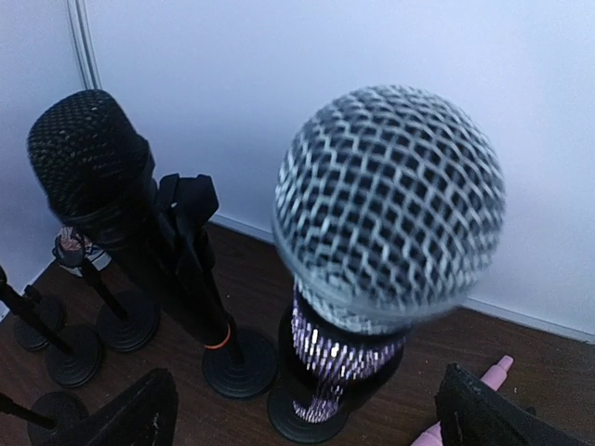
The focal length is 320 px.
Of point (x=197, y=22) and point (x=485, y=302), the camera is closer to point (x=197, y=22).
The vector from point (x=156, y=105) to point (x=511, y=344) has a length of 30.5 inches.
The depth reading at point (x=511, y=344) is 17.2 inches.
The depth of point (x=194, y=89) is 18.4 inches.
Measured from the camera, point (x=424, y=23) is 11.3 inches away.
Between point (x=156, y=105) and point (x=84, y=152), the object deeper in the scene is point (x=156, y=105).
